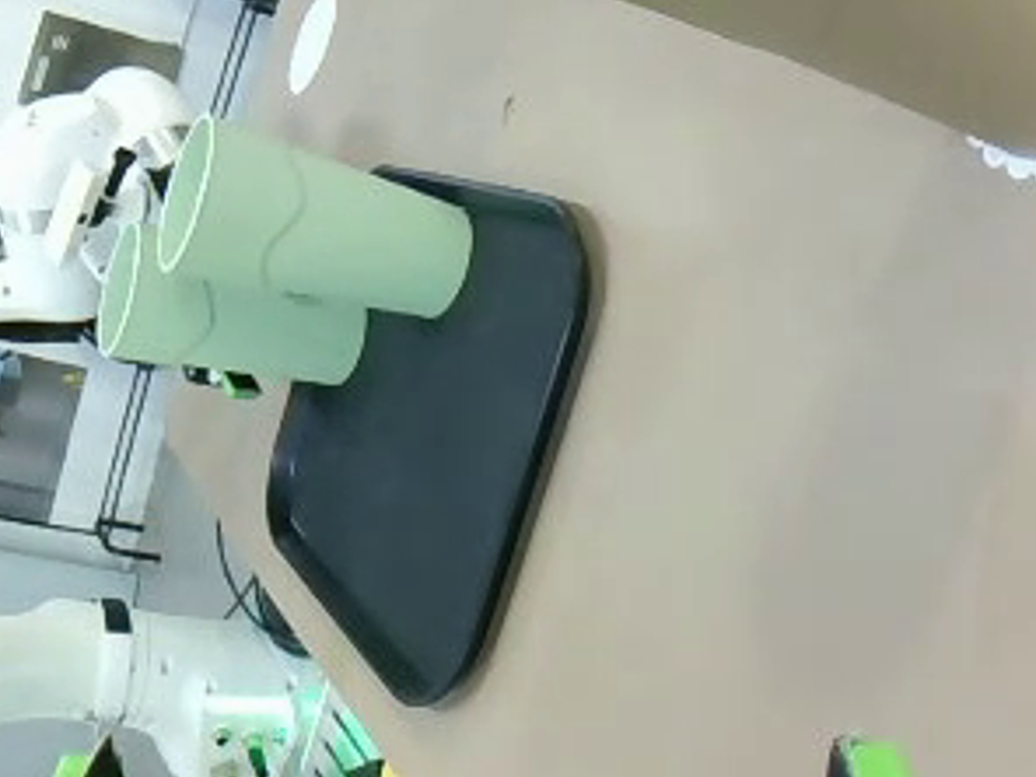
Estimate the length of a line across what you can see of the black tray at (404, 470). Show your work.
True size ≈ 26.1 cm
Edge pixels: (353, 638), (494, 190)
Size in pixels = √((494 − 353)² + (638 − 190)²) = 470 px
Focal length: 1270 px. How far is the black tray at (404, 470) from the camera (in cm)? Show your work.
Distance from the camera = focal length × true size / size in pixels = 1270 × 26.1 / 470 = 70.5 cm
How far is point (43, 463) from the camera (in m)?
4.40
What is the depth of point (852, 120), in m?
0.44
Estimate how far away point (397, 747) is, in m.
0.66
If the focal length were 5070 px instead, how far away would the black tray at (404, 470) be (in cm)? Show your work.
Distance from the camera = focal length × true size / size in pixels = 5070 × 26.1 / 470 = 281.5 cm
